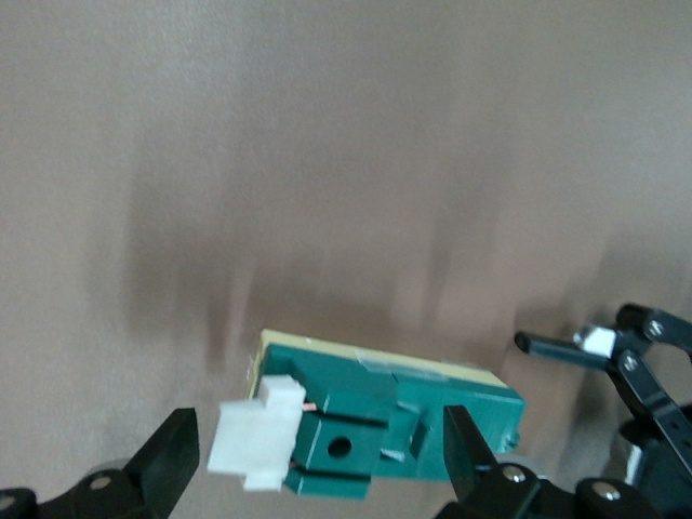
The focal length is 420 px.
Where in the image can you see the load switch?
(373, 427)

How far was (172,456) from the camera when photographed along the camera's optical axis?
12.8 cm

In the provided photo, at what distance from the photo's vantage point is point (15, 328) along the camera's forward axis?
0.154 meters

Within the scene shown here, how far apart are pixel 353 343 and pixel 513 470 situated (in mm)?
98

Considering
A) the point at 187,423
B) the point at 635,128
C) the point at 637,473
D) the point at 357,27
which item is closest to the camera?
the point at 187,423

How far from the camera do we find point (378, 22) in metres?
0.168

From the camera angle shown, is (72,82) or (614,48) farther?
(614,48)

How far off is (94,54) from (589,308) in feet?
0.833

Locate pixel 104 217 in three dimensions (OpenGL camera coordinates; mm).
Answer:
(-91, 16, -156)

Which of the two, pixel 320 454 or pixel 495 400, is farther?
pixel 495 400

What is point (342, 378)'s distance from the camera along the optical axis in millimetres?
154

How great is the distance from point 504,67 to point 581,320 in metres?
0.137

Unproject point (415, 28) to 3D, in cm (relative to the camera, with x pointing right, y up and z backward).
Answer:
(2.8, 9.7, -17.3)

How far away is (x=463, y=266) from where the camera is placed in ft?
0.655

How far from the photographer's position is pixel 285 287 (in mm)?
179

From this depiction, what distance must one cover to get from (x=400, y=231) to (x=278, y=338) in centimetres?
7.1

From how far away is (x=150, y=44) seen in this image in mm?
149

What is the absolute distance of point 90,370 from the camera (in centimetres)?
16.4
